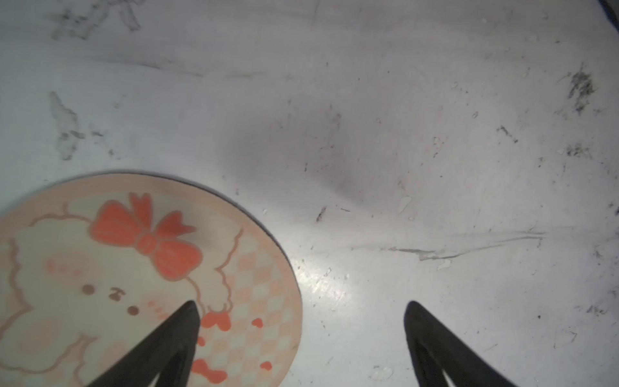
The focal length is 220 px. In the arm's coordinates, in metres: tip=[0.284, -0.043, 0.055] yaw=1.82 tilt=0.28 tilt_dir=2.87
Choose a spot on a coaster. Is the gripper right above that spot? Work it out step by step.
Coaster: pixel (134, 285)
Spot straight below the gripper: (296, 263)
Offset right in the picture ~ -0.091 m
Offset up in the picture ~ -0.004 m
Picture right, in the arm's axes = (cos(yaw), sin(yaw)) = (cos(1.82), sin(1.82)) = (-0.247, 0.969)
Picture up, in the arm's axes = (-sin(yaw), cos(yaw)) = (-0.969, -0.247)
Move = offset right * picture right + offset up * picture up = -0.091 * (-0.247, 0.969) + (-0.004) * (-0.969, -0.247) = (0.026, -0.087) m
New position = tip + move = (0.284, -0.043) + (0.026, -0.087) = (0.310, -0.130) m
Distance to move = sqrt(0.026**2 + (-0.087)**2) = 0.091 m
Lined up (within 0.02 m)? 0.091 >= 0.02, so no
